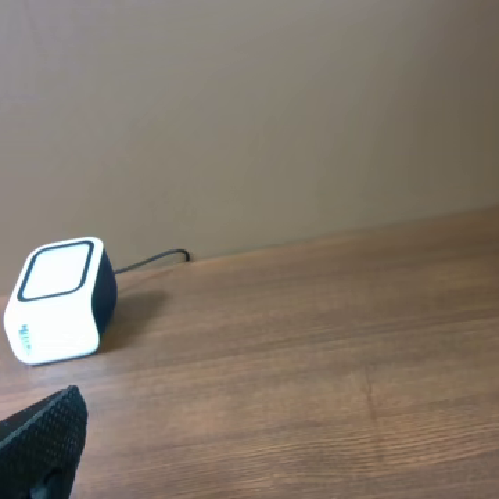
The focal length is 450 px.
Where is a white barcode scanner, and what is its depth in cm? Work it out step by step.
Location: (61, 305)
Endpoints: (5, 310), (117, 290)
Apparent size = √((117 - 5)² + (310 - 290)²) = 114 px
True size ≈ 11.7 cm
Depth = focal length · true size / apparent size = 450 · 11.7 / 114 = 46.2 cm
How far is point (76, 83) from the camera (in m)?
0.526
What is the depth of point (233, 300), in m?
0.515
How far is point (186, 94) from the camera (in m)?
0.541
